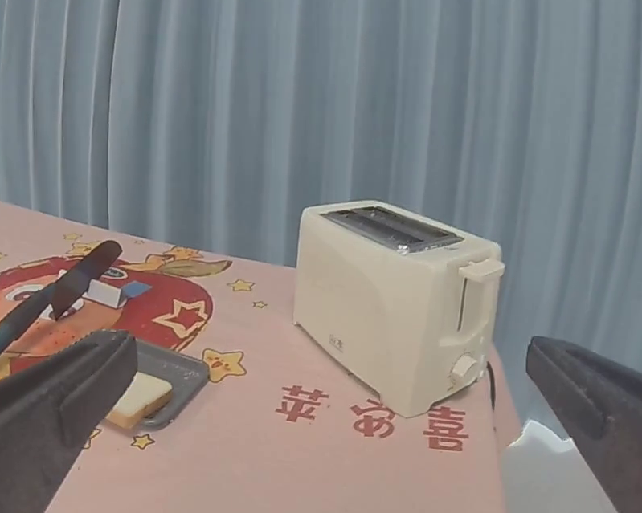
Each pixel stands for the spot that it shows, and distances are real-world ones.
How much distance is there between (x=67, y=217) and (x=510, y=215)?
153.2 centimetres

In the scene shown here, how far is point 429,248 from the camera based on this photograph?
1.346 ft

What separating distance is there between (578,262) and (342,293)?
3.121 feet

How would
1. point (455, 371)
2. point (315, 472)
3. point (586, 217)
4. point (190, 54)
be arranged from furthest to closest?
point (190, 54) > point (586, 217) > point (455, 371) > point (315, 472)

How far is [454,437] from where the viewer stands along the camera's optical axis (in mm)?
385

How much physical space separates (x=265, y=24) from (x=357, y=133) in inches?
16.62

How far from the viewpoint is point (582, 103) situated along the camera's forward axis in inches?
36.68

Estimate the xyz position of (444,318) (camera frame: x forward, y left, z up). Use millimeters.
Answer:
(390, -114, -60)

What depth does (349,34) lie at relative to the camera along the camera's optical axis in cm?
101.0

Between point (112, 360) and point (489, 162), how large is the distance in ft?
3.653

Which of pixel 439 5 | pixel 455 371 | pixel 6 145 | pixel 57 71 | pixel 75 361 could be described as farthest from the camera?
pixel 6 145

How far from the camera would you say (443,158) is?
107.2 centimetres

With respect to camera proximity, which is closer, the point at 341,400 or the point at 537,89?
the point at 341,400

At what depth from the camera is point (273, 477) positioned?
34.1 cm

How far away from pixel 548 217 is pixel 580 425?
1.140 meters

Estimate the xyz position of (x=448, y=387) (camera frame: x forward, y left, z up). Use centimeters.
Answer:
(42.2, -12.6, -13.7)

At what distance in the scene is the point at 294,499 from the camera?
32.1 cm

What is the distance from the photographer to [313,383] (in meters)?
0.460

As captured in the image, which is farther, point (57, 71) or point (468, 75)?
point (57, 71)

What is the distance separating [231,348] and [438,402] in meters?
0.241

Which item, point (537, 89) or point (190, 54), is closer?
point (537, 89)

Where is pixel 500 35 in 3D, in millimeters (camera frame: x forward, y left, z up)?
(926, -479, 557)

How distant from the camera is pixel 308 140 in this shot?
1.149 metres
